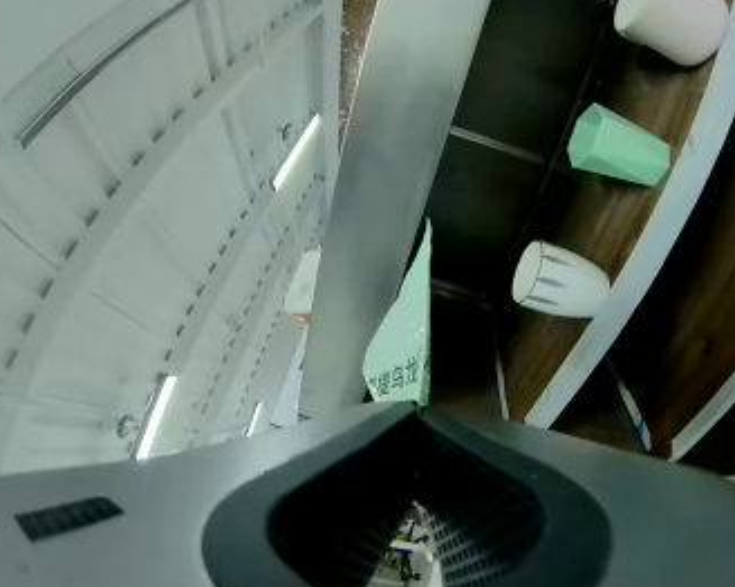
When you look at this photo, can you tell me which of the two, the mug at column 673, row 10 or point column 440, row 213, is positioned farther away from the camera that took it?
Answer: Point column 440, row 213.
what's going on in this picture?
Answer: a gripper is holding a pale green packet with dark printed characters in front of a shelf, with a white ceiling and strip lights off to the left.
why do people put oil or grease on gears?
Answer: it cuts down friction and wear so the gears run smoothly and last longer.
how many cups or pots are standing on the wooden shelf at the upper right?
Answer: three of them
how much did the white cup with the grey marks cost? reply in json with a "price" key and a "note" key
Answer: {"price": null, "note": "can't tell the price from the photo"}
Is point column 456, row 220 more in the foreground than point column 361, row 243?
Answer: No.
